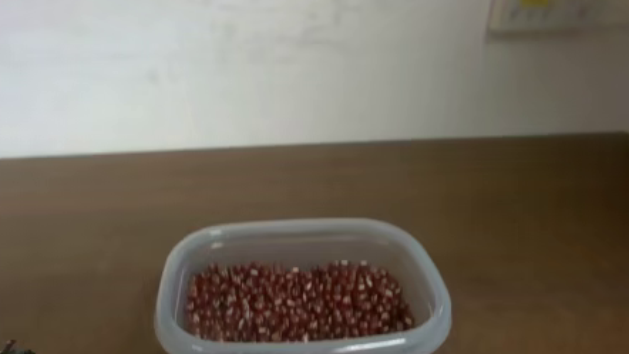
Looking through the camera, the spot at <194, 199> is about 49.0 centimetres away.
The actual distance between the spot at <232, 14> and the spot at <217, 287> is close to 36.8 centimetres.
Between the spot at <515, 118> and the spot at <217, 287>, the nearer to the camera turns out to be the spot at <217, 287>.
Looking at the spot at <204, 276> and the spot at <57, 184>, the camera sits closer to the spot at <204, 276>.
